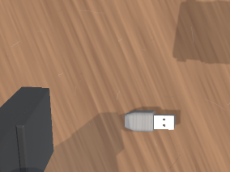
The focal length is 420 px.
Query: the depth at the point at <116, 22>? Use millimetres. Tell me briefly.
Result: 251 mm or so.
Query: Estimate the camera's range to the plug at <148, 121>. Use millimetres. Tell me briefly.
Result: Depth: 243 mm.
Query: How far from the camera would you say the point at <49, 169> is? Use millimetres. Tell me briefly.
Result: Estimated at 273 mm.
Query: How far into the scene is the point at <100, 44>, counting from the camera? Use millimetres. Tell me briefly.
Result: Maybe 255 mm.
Query: For this image, determine the depth of the point at <143, 10>. Use millimetres. Tell me briefly.
Result: About 246 mm.
